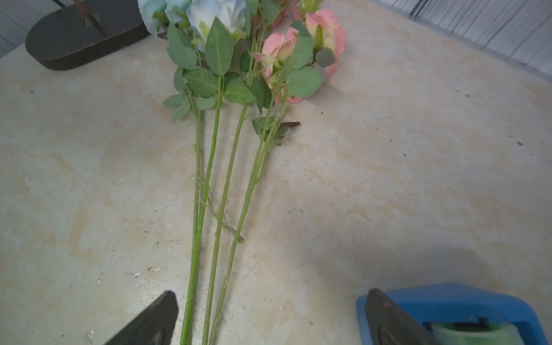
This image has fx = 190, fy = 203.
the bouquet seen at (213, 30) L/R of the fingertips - Left
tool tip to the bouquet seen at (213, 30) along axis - 21.3 centimetres
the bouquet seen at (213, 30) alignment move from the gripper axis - 7.2 centimetres to the left and 13.1 centimetres up
